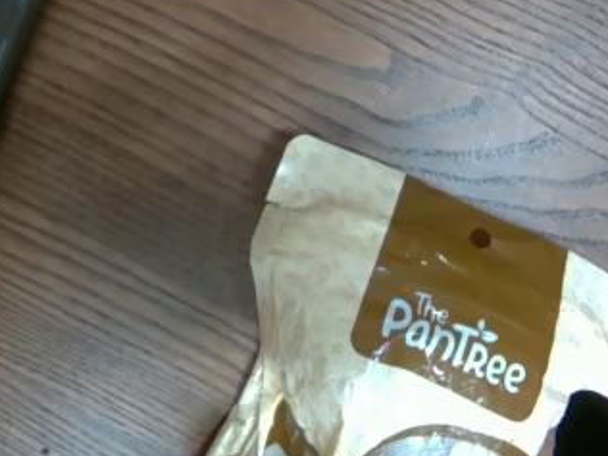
Prompt: Estimate the camera's range to the spot at pixel x=585, y=64.
Response: Approximately 243 millimeters

Prompt: Report the depth value at the spot at pixel x=380, y=353.
Response: Approximately 213 millimeters

Prompt: Let me know the depth of the spot at pixel x=89, y=197.
Response: Approximately 250 millimeters

Prompt: If I'm looking through this camera, how far away is the spot at pixel x=512, y=168?
Response: Approximately 250 millimeters

Prompt: From this vantage point, how far off is the spot at pixel x=260, y=262?
Response: Approximately 224 millimeters

Prompt: The spot at pixel x=89, y=197 from the spot at pixel x=260, y=262, distance?
Response: Approximately 81 millimeters

